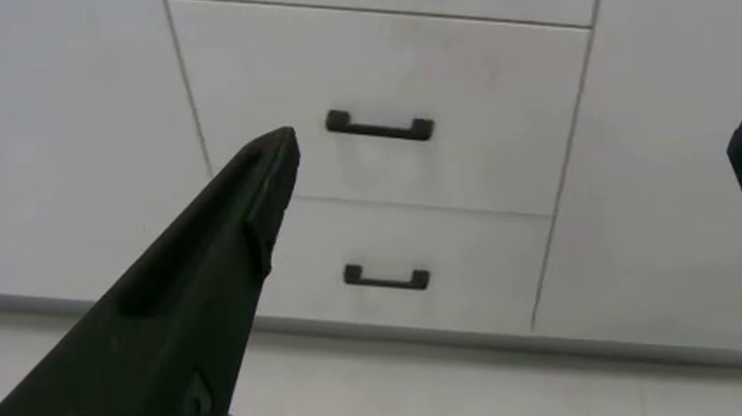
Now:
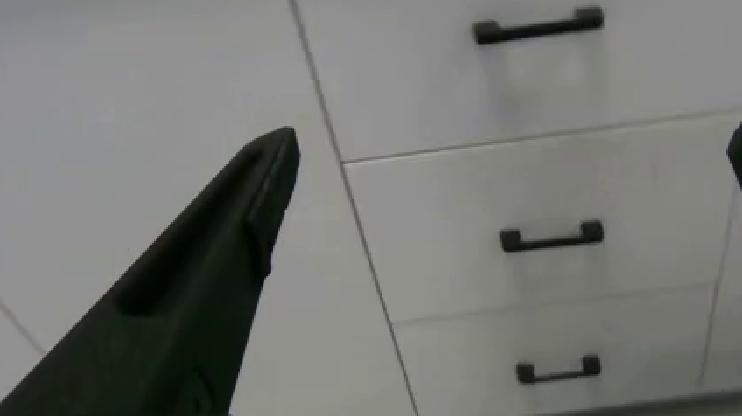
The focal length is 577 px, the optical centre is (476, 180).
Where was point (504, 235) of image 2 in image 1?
[334, 114]
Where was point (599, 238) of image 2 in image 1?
[427, 137]
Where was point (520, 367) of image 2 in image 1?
[349, 267]
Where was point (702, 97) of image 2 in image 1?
[543, 2]
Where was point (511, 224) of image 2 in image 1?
[342, 105]
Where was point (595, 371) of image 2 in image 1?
[422, 286]
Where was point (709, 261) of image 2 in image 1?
[546, 192]
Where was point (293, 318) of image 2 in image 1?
[117, 159]
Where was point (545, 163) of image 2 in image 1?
[376, 41]
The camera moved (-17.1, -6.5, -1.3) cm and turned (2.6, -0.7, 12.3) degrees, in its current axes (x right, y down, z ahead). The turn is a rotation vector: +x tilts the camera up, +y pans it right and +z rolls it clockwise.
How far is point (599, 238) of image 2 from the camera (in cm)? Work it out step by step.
In image 1: (427, 137)
Lens distortion: small
Without the rotation = (427, 137) rotated by (-2.6, 0.7, -12.3) degrees = (429, 174)
Shift in x = 429 - 599 = -170 px
Pixels from centre = 429 - 476 = -47 px
Depth = (focal length * move right - pixels from centre * move ahead) / shift = (577 * (-17.1) - (-47) * (-1.3)) / (-170) = (-9866.7 - 61.1) / (-170) = -9927.8 / (-170) = 58.4 cm
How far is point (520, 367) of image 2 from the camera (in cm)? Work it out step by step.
In image 1: (349, 267)
Lens distortion: small
Without the rotation = (349, 267) rotated by (-2.6, 0.7, -12.3) degrees = (380, 318)
Shift in x = 380 - 520 = -140 px
Pixels from centre = 380 - 476 = -96 px
Depth = (focal length * move right - pixels from centre * move ahead) / shift = (577 * (-17.1) - (-96) * (-1.3)) / (-140) = (-9866.7 - 124.8) / (-140) = -9991.5 / (-140) = 71.4 cm
